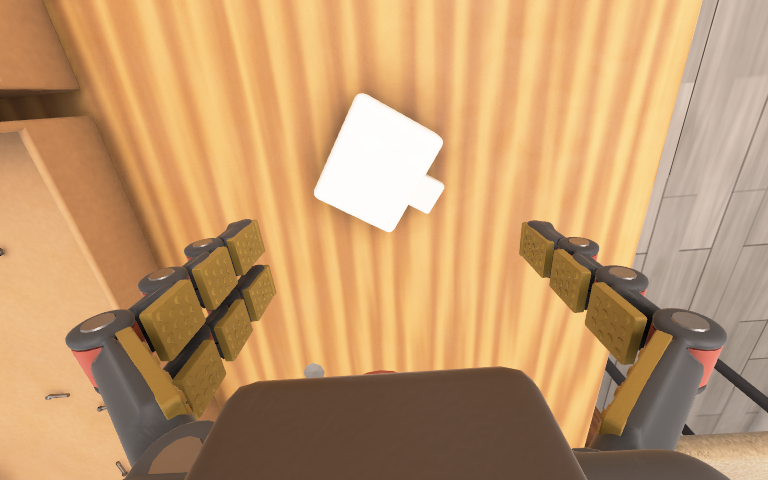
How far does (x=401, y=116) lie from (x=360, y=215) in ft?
0.293

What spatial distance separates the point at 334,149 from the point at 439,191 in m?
0.095

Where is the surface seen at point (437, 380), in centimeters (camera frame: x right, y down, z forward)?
(0.5, 1.4, 3.1)

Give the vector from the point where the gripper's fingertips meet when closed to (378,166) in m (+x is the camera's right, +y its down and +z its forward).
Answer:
(-0.009, -0.065, 0.098)

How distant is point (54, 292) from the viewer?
358 mm

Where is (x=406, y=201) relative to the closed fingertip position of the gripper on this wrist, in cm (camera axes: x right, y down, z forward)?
(1.6, -3.7, 11.1)

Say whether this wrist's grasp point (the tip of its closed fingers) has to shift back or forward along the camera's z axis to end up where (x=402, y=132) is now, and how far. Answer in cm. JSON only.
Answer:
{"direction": "forward", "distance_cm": 8.7}

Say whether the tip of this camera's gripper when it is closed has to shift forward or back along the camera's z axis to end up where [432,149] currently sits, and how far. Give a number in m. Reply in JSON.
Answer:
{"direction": "forward", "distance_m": 0.092}

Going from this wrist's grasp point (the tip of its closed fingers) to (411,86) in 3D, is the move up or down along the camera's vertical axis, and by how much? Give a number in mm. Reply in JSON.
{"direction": "up", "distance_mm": 136}

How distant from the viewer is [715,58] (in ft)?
2.932

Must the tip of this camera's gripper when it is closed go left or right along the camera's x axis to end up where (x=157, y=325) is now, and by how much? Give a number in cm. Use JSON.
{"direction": "left", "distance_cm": 7.0}

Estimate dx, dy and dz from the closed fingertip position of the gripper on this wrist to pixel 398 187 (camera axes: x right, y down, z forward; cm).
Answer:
(0.8, -4.9, 10.5)

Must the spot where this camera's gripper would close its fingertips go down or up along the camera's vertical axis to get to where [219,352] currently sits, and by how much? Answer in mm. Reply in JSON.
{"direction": "down", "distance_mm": 43}

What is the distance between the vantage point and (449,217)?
0.326 meters

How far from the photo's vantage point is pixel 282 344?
39.5cm

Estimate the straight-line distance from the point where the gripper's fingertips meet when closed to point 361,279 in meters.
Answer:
0.194

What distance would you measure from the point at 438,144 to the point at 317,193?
0.360 ft

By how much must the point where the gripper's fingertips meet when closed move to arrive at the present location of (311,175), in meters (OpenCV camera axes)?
(-0.074, -0.066, 0.139)

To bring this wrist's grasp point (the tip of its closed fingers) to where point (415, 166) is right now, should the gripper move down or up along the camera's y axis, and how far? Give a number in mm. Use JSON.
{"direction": "up", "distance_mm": 65}

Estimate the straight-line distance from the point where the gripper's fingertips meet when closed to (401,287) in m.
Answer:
0.199
